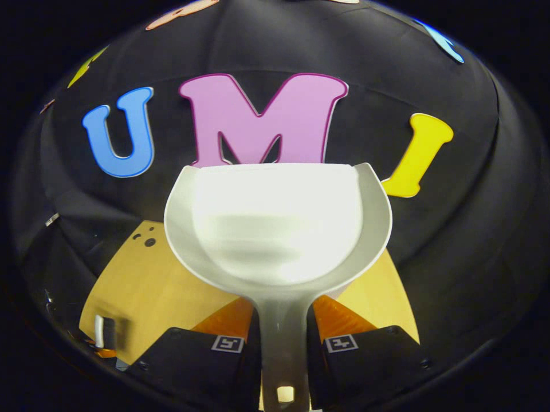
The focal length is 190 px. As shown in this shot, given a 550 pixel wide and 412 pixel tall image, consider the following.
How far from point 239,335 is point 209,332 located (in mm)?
17

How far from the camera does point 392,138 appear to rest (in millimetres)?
246

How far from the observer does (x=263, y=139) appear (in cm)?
27.0

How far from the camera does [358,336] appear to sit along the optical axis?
58mm

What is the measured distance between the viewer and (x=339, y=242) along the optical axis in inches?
5.86

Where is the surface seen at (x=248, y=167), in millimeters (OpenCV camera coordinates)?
(-27, -46, 185)

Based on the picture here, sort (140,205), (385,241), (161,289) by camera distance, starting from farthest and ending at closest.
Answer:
(140,205) → (161,289) → (385,241)

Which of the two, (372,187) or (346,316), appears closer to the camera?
(346,316)

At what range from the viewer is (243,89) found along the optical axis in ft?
0.692

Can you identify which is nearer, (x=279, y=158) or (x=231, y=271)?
(x=231, y=271)

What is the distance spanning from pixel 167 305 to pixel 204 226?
0.255 m

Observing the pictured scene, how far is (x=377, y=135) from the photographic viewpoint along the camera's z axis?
24.9 cm

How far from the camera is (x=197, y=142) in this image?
27.4 centimetres

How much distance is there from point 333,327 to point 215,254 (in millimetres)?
117

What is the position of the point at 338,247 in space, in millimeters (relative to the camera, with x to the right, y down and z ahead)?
(54, 40, 147)

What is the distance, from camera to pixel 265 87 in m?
0.210

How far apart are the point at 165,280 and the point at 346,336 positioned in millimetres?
378

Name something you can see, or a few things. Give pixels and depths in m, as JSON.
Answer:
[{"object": "desktop", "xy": [145, 286], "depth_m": 0.282}, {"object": "white plastic dustpan", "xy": [277, 222], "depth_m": 0.163}]
